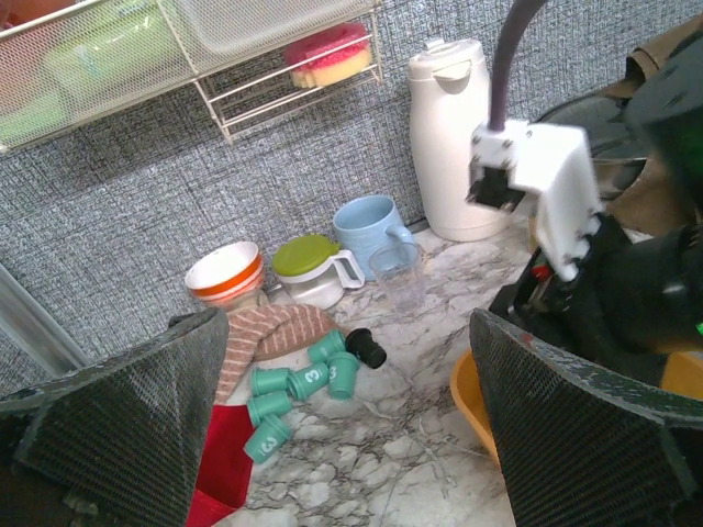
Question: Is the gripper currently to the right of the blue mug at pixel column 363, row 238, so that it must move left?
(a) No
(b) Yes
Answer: a

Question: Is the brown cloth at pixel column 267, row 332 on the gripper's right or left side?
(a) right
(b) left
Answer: b

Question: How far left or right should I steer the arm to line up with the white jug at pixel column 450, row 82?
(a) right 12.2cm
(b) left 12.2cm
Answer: a

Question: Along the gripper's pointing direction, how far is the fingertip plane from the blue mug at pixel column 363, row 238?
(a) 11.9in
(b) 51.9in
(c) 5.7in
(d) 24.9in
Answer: a

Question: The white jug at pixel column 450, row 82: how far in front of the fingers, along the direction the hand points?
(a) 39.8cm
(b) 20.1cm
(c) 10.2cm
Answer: a

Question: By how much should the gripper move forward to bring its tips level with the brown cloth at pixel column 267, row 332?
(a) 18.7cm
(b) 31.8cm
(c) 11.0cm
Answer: a

